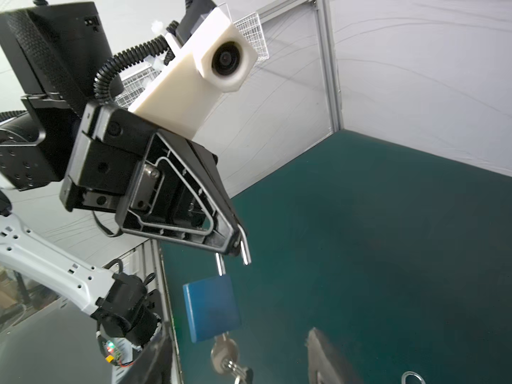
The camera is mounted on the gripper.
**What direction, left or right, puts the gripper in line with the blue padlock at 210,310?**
Left, I think.

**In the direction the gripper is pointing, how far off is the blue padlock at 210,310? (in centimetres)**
2.4 cm in the pointing direction.

